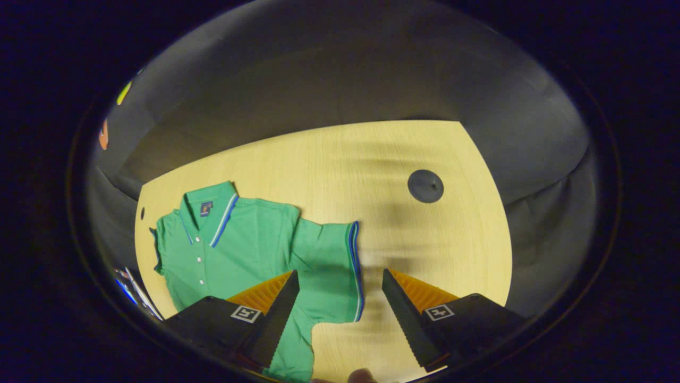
- what's the real distance the spot at [295, 258] to the spot at [330, 85]
- 26.0 cm
- What distance is the spot at [457, 139] from the camera at?
- 25.3 cm
- How far does the camera sit from the spot at [330, 85]?
- 17.6 cm
- How far is the spot at [419, 173] from where the picture was taken?
- 23.4 cm
